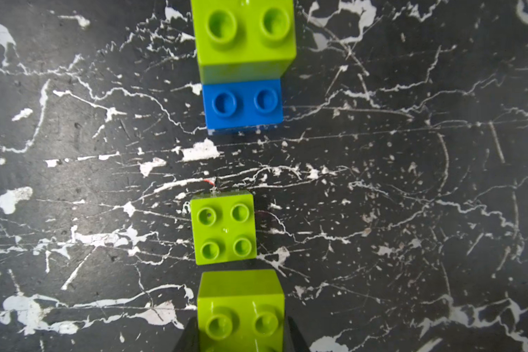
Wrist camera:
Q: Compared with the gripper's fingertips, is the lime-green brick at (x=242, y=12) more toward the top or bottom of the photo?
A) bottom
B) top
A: B
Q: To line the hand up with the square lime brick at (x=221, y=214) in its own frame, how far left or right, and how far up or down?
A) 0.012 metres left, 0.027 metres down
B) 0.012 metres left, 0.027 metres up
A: B
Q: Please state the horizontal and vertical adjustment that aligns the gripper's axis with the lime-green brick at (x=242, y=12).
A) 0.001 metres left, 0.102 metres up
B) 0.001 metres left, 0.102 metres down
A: A
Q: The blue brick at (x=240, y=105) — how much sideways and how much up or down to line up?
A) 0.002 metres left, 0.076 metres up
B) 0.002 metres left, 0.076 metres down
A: A
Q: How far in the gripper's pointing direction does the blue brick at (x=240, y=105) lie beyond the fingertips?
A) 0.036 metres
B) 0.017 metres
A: A
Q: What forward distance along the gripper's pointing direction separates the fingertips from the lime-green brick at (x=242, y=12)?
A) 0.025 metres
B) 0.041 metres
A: A
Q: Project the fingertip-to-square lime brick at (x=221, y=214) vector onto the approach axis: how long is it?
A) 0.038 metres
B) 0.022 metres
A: A
